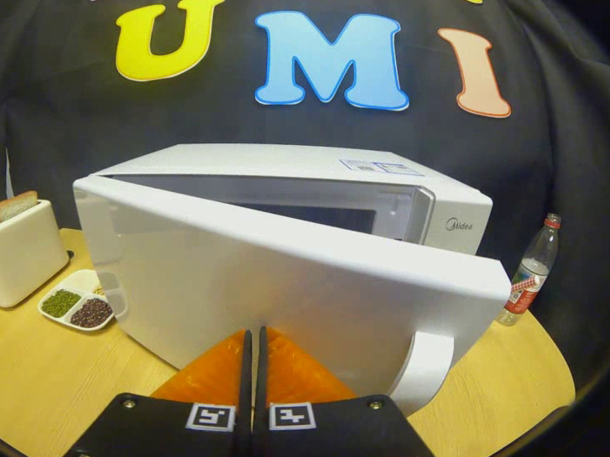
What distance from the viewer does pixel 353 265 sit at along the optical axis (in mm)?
115

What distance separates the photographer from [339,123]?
0.581 m

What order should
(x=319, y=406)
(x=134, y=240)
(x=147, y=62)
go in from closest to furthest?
(x=319, y=406) < (x=134, y=240) < (x=147, y=62)

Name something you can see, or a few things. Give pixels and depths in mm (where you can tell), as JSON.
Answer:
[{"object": "toaster", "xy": [13, 258]}, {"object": "round wooden table", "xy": [1, 381]}, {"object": "plastic bottle", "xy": [532, 272]}, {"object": "curved handle", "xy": [424, 368], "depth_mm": 100}, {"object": "microwave", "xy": [302, 188], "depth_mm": 220}]

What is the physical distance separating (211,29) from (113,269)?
26.05 inches

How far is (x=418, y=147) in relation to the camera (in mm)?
576

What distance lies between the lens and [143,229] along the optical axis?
159 millimetres

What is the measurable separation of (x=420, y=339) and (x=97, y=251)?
0.891 feet

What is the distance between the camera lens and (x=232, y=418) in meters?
0.061

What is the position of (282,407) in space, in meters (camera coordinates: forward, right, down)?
(0.069, -0.004, 0.065)

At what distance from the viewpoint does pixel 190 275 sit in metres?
0.156

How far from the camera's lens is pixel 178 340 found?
206 millimetres

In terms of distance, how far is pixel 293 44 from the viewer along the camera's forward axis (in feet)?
1.655

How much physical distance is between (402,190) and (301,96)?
0.460 m

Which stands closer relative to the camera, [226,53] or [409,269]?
[409,269]

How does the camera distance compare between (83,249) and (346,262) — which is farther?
(83,249)

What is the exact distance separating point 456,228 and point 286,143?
0.477 meters

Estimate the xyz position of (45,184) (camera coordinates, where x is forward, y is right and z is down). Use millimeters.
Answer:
(524, -747, -147)
